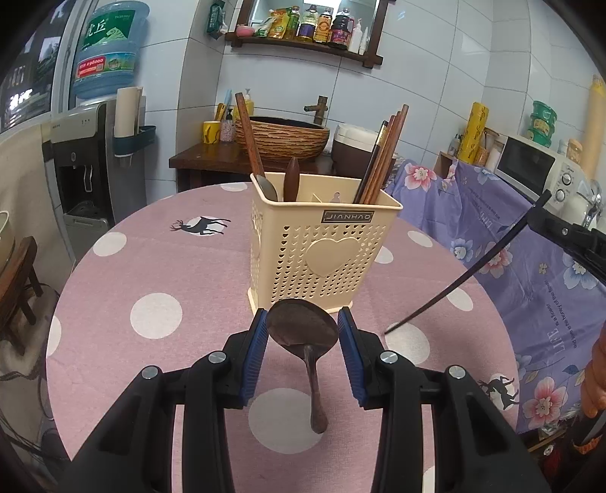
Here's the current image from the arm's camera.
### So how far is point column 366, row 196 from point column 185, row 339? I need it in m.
Somewhere around 0.256 m.

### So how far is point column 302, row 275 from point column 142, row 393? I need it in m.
Somewhere around 0.187 m.

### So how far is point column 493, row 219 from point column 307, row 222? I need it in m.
Somewhere around 0.927 m.

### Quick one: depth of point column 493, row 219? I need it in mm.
Maybe 698 mm.

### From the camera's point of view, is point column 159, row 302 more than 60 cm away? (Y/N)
N

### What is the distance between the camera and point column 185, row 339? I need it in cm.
Its depth is about 21.7 cm.

